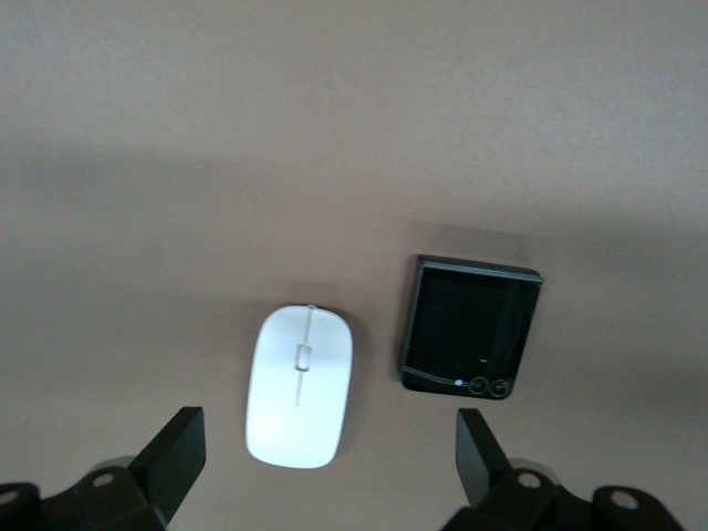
[request] Hey, if the robot just pushed the gripper straight forward, would it end up within 1 centimetre of the white mouse?
[reply] no
[request] When the white mouse is moved to the black phone, does it go right or left in the photo?
[reply] right
[request] Is 20 centimetres of forward travel too little to carry the fingertips to the point where they line up with the black phone?
[reply] no
